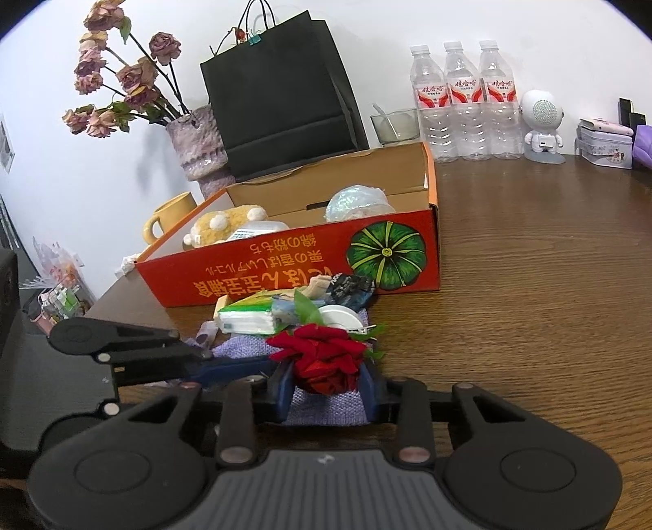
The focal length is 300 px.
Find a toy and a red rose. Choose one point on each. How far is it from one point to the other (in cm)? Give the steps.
Toy: pixel (214, 227), depth ≈ 32.6 cm
Red rose: pixel (327, 359), depth ≈ 13.1 cm
Offset across the image ≈ 16.7 cm
Depth offset = 32.6 − 13.1 = 19.5 cm
Distance = √(offset across the image² + depth offset²) = √(16.7² + 19.5²) = 25.7 cm
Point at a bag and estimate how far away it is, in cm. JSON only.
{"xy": [284, 105], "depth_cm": 44.9}
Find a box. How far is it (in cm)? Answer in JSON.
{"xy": [395, 249], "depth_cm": 21.1}
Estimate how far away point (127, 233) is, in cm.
96.6
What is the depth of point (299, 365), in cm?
12.9
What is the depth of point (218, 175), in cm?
59.5
